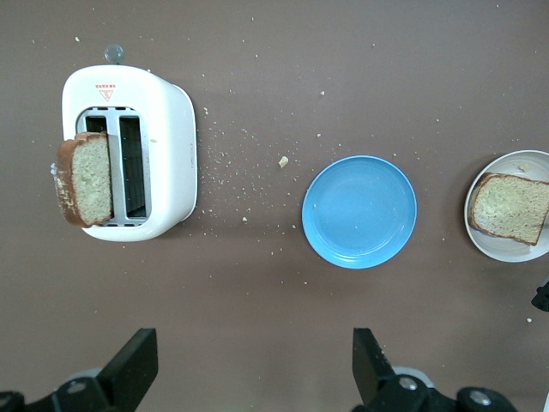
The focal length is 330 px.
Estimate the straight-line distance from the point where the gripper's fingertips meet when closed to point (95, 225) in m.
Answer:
0.34

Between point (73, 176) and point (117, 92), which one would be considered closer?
point (73, 176)

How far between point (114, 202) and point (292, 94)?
325 mm

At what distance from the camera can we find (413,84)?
556 mm

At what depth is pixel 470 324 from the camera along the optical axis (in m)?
0.64

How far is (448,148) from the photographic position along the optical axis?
57.6cm

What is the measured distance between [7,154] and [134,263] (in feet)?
0.93

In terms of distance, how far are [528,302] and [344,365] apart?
14.62 inches

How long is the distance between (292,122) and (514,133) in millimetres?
386

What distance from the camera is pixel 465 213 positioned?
1.895 ft

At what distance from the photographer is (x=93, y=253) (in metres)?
0.60

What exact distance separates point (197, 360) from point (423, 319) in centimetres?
44.4

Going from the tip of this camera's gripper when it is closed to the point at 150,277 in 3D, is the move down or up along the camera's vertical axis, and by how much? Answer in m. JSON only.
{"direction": "down", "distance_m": 0.063}

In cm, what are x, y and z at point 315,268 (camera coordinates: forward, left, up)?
(61.3, -7.0, -10.8)

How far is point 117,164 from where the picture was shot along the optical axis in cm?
41.8

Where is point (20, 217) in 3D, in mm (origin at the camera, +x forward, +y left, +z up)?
(589, 460, -14)

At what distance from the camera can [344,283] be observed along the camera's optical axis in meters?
0.62

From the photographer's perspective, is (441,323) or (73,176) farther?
(441,323)

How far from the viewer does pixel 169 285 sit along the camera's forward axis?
61.6 cm

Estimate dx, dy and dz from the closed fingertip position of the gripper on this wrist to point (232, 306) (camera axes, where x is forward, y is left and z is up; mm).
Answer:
(461, 73, -121)

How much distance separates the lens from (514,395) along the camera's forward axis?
665mm

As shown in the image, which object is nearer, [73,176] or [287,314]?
[73,176]

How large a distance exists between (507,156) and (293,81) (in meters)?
0.38

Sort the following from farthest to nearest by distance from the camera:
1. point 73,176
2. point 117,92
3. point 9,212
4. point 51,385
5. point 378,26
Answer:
point 51,385
point 9,212
point 378,26
point 117,92
point 73,176

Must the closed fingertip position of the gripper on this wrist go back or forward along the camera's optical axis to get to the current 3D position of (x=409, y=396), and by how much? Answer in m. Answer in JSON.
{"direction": "back", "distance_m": 0.068}

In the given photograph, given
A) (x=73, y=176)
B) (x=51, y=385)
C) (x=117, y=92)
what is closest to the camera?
(x=73, y=176)

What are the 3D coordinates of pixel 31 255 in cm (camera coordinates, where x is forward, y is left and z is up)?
(60.2, 45.0, -8.3)
